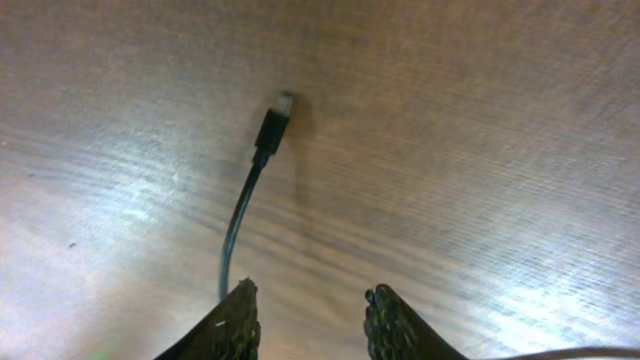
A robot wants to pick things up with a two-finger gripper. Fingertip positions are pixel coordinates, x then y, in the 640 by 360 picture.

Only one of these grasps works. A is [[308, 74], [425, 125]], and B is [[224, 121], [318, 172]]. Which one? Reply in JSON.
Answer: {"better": "B", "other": "misses"}

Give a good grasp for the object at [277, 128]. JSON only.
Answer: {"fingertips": [[222, 118], [305, 184]]}

